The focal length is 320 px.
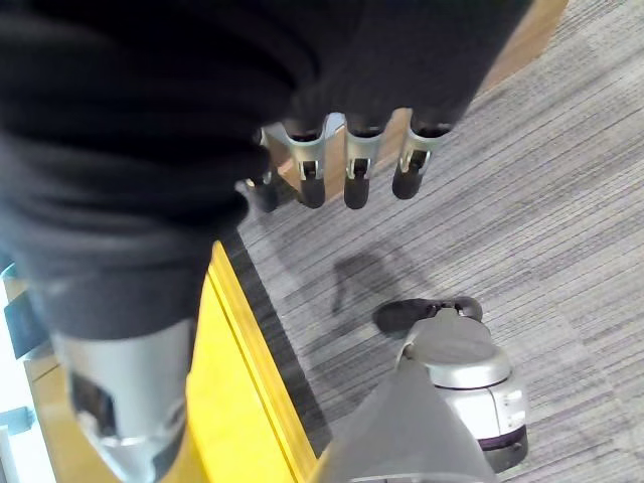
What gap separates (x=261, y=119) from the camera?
0.065m

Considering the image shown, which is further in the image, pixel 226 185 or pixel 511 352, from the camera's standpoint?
pixel 511 352

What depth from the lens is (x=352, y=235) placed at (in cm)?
65.0

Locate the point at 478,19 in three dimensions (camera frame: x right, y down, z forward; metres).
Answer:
(0.038, -0.052, 0.070)

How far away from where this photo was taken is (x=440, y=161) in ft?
1.990

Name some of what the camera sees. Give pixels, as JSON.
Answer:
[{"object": "grey floor", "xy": [524, 201]}]

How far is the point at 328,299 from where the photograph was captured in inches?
25.96

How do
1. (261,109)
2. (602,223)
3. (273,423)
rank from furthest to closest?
(602,223), (273,423), (261,109)

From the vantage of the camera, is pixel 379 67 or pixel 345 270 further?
pixel 345 270

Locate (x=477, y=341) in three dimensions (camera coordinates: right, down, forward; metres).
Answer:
(0.162, 0.080, 0.305)

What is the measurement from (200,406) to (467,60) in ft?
1.758

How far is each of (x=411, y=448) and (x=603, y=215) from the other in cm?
60.5

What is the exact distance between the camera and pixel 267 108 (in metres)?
0.064

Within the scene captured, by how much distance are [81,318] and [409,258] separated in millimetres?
606

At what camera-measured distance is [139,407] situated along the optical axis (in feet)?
0.228

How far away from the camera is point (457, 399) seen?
25.8 centimetres

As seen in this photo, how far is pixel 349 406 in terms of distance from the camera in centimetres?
63.6

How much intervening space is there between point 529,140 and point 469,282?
272mm
